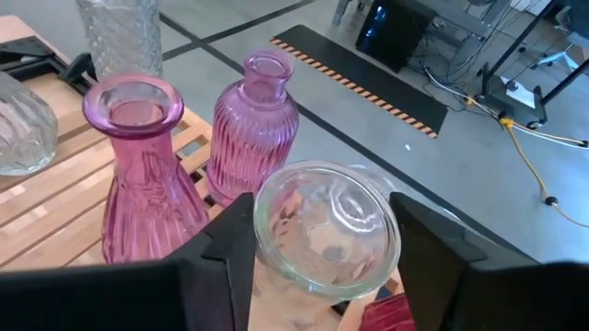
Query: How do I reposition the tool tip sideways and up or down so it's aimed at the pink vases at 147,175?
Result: left by 7.8 centimeters / up by 0.3 centimeters
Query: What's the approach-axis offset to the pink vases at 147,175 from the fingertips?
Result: about 3.2 centimeters
